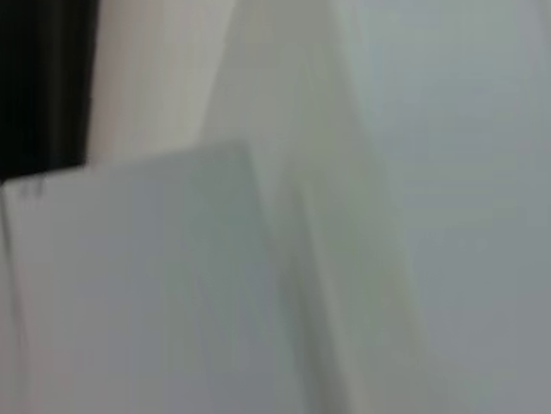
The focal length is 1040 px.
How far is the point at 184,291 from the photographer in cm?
150.0

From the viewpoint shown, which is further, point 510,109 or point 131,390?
point 131,390

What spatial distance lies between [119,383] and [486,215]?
30.21 inches

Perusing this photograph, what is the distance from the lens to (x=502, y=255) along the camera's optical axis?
82.1 centimetres

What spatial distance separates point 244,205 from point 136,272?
0.598ft

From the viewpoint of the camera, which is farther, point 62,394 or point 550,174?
point 62,394

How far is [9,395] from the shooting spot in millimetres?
1459

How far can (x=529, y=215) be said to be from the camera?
0.768 m

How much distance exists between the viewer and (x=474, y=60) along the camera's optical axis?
0.808 meters

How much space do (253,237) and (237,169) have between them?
0.116m

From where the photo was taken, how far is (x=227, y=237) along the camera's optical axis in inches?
60.19

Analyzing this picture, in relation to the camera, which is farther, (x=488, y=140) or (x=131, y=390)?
(x=131, y=390)

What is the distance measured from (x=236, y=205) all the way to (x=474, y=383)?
696 mm

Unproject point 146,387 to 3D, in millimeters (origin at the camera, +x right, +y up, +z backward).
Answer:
(-175, -248, -1455)

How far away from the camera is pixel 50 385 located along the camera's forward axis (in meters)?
1.463

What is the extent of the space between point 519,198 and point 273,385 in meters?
0.735

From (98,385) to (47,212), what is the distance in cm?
27.2

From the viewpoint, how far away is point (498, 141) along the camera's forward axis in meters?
0.798

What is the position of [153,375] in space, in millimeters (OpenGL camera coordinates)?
(-167, -233, -1460)

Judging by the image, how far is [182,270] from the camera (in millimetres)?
1512

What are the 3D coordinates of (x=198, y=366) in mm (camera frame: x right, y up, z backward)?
(-107, -222, -1460)
